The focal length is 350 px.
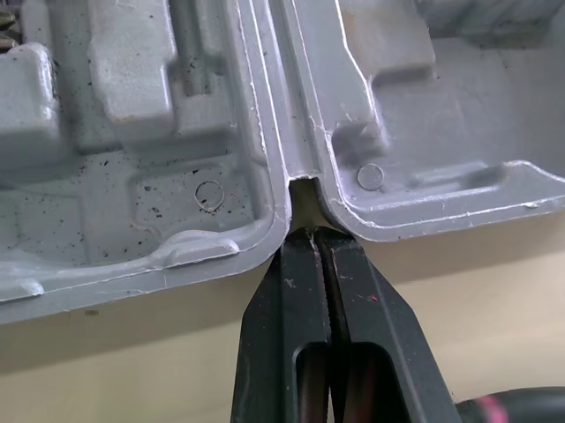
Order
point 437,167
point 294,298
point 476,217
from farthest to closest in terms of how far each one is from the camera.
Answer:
point 437,167 → point 476,217 → point 294,298

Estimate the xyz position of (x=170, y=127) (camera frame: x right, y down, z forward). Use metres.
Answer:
(-0.030, -0.022, 0.089)

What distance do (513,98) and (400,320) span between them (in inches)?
4.08

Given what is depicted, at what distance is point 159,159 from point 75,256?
36 mm

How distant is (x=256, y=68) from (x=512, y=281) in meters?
0.10

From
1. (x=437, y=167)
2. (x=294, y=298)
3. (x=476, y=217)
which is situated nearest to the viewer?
(x=294, y=298)

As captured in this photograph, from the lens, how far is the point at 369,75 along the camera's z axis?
0.10 meters

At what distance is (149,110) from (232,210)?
0.03 meters

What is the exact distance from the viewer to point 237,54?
0.266 ft

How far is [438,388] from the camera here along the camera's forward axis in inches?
2.07

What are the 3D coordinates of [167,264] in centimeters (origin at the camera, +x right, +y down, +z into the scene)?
(-2.5, 1.1, 7.4)

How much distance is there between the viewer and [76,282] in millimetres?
73

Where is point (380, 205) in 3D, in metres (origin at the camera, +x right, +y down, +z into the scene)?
(0.024, -0.002, 0.085)

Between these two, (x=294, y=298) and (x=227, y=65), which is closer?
(x=294, y=298)

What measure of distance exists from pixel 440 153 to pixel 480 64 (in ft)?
0.12

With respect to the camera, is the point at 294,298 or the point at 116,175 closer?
the point at 294,298

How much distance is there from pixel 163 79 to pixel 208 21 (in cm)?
2.1

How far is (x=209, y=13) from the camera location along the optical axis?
0.09 meters

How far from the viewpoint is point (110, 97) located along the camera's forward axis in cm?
8.4

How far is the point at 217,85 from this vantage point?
0.09 meters

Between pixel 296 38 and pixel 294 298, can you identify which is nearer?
pixel 294 298

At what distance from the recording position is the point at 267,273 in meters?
0.07

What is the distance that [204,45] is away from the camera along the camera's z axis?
92 millimetres
